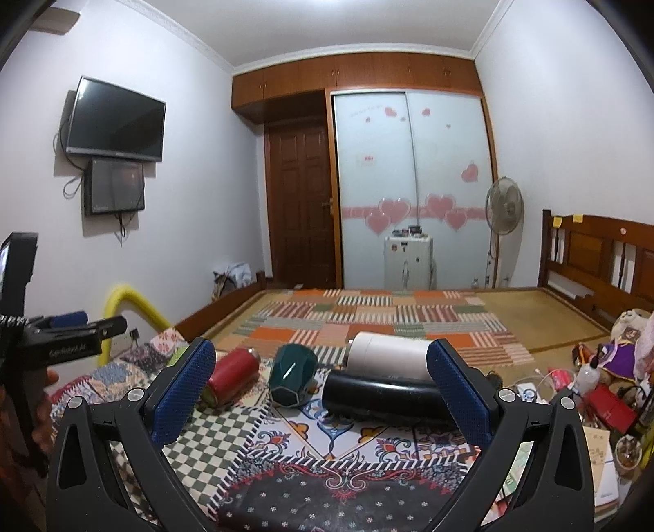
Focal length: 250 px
Which of these two is further from the camera: the black tumbler, the white cup at (x=388, y=354)? Answer: The white cup
the teal cup at (x=292, y=381) how wide
A rough figure will do. Answer: 0.06 m
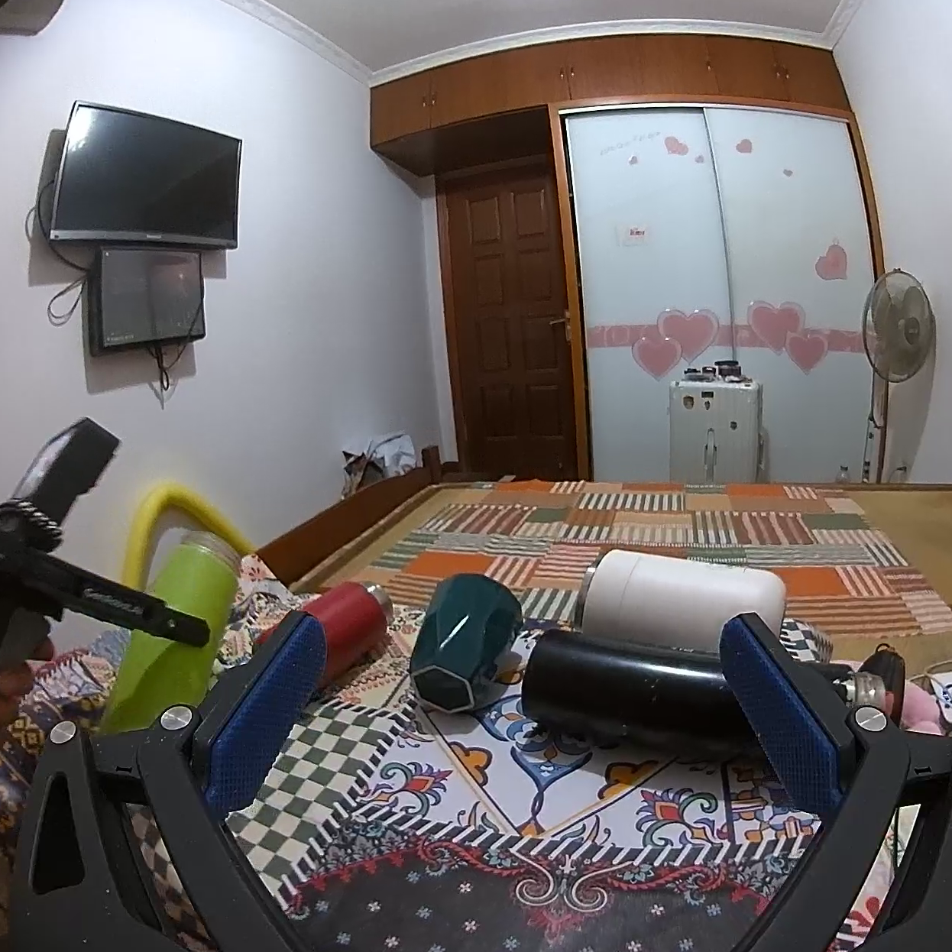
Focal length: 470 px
Which of these two is further from the camera: the black cup at (x=634, y=688), the dark teal cup at (x=466, y=642)? Answer: The dark teal cup
